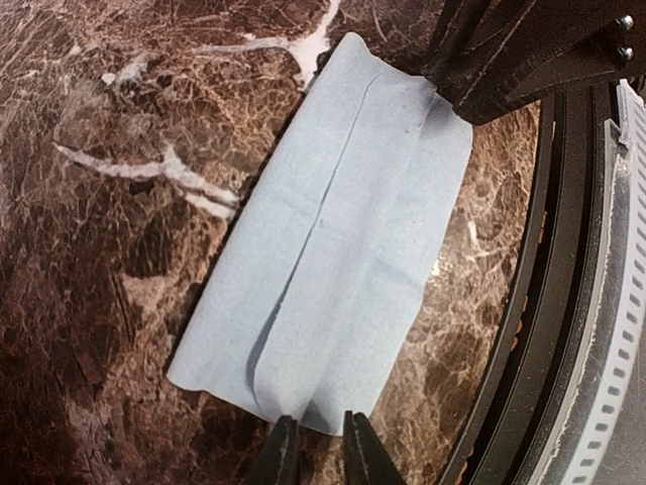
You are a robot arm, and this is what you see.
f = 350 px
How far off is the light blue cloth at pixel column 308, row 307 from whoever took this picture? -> The light blue cloth sits about 10.7 cm away.
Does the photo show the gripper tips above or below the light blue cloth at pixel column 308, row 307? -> In the photo, the gripper tips are below the light blue cloth at pixel column 308, row 307.
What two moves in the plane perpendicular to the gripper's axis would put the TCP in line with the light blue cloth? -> That's 0.4 cm left and 2.6 cm up.
